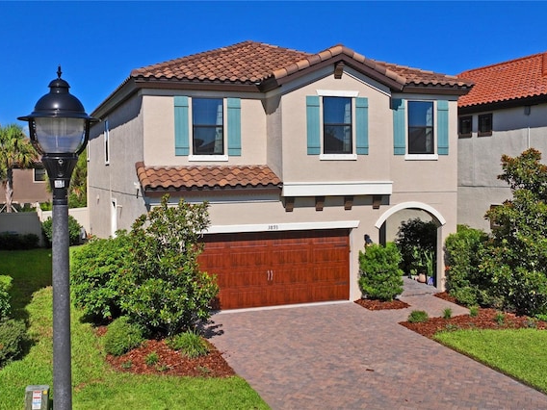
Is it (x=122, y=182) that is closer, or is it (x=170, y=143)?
(x=170, y=143)

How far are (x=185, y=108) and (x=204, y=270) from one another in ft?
14.4

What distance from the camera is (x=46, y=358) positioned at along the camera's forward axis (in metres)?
11.2

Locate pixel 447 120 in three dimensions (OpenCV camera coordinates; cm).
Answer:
(530, -257, 1777)

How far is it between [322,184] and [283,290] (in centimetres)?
313

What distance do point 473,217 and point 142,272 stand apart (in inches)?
616

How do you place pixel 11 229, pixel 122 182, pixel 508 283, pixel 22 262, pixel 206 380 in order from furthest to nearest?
pixel 11 229
pixel 22 262
pixel 122 182
pixel 508 283
pixel 206 380

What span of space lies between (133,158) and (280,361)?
8309mm

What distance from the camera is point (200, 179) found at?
15349 millimetres

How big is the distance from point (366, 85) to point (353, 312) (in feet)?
20.6

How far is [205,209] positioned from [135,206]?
16.8ft

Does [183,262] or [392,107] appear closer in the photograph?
[183,262]

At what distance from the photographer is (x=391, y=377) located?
34.9 ft

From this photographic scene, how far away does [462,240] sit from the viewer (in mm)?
17369

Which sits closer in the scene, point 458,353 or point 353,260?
point 458,353

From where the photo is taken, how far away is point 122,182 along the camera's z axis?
19.1 metres

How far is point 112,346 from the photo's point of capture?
11457 millimetres

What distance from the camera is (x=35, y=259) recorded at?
2446 centimetres

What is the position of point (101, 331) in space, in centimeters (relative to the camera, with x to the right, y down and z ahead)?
(-388, 286, 1331)

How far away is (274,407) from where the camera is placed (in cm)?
927

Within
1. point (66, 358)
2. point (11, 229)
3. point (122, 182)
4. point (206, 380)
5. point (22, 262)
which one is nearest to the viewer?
point (66, 358)

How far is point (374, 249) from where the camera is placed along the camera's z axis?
16.5m

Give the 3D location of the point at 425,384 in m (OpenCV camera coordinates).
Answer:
(2.67, 3.16, 10.27)
